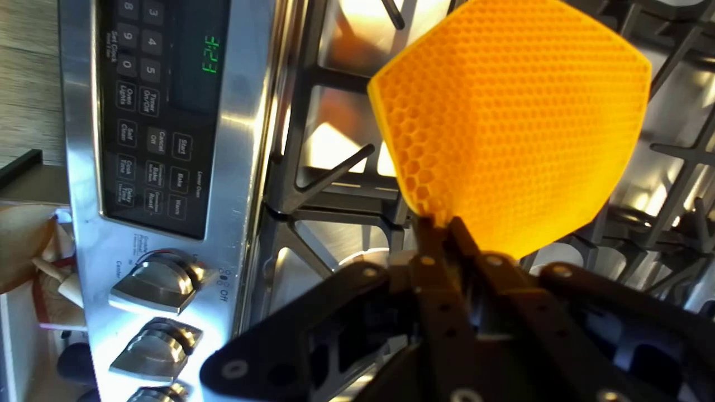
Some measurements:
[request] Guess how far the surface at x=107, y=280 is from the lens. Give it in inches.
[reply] 13.5 in
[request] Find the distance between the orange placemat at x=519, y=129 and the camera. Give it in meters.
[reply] 0.178 m
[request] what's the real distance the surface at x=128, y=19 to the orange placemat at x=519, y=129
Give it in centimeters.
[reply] 26.1 cm
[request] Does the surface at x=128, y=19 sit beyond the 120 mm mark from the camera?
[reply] Yes
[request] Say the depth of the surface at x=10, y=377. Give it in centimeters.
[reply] 96.0 cm
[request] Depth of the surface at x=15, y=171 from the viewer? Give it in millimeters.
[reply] 910 mm
